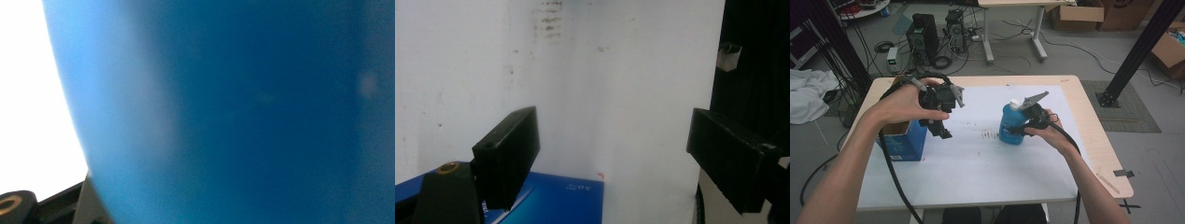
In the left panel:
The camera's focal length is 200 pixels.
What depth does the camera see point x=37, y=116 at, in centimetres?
roughly 19.9 centimetres
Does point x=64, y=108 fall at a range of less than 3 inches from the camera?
no
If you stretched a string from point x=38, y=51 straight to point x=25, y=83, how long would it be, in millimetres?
roughly 45 millimetres
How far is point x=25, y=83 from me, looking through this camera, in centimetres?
roughly 21.8 centimetres
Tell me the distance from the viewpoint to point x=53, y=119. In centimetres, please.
roughly 19.6 centimetres
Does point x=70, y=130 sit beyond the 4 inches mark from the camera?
yes
